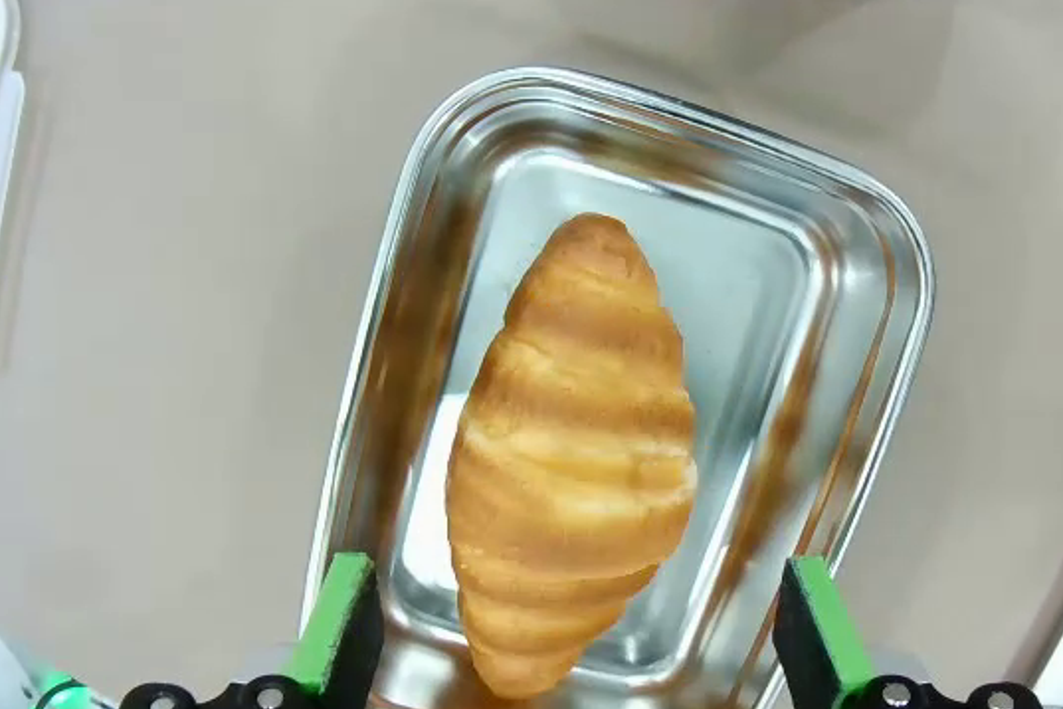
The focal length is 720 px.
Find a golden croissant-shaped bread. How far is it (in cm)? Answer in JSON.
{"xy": [569, 466], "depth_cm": 17.8}
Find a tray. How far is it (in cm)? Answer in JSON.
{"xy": [794, 272], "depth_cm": 20.8}
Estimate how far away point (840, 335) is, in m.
0.191
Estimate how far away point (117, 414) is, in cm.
21.9
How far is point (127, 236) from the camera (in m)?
0.207
